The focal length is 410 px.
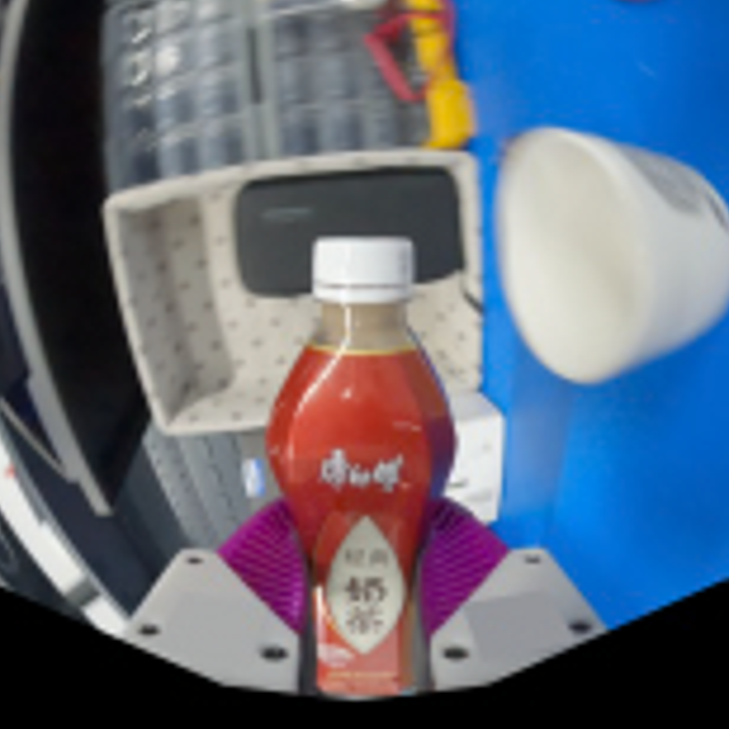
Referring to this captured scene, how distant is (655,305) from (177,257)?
0.436m

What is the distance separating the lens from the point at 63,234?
0.361m

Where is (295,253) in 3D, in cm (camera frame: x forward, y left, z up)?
(35.4, 6.1, 9.8)

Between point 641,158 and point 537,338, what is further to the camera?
point 537,338

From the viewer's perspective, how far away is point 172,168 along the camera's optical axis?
0.386 meters

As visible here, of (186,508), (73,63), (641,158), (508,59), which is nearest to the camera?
(641,158)

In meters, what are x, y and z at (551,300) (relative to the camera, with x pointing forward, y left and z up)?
(0.137, -0.067, 0.022)

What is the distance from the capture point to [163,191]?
312mm

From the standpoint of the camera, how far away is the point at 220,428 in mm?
409

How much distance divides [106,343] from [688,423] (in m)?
0.600

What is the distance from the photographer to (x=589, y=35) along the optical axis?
0.146 m

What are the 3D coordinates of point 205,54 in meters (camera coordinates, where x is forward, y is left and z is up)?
(0.338, 0.178, 0.341)

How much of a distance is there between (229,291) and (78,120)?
1.063 ft

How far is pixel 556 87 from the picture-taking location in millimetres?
197

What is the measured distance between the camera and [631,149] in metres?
0.100

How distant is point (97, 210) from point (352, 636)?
1.904ft

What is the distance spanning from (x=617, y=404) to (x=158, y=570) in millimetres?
1036

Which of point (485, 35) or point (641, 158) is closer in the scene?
point (641, 158)

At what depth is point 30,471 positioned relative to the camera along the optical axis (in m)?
0.472

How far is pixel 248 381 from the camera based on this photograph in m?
0.477

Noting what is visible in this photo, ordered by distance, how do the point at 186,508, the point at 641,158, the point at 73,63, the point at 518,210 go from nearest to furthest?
the point at 641,158 → the point at 518,210 → the point at 73,63 → the point at 186,508

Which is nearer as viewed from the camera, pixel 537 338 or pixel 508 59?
pixel 537 338

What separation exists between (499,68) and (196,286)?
372mm
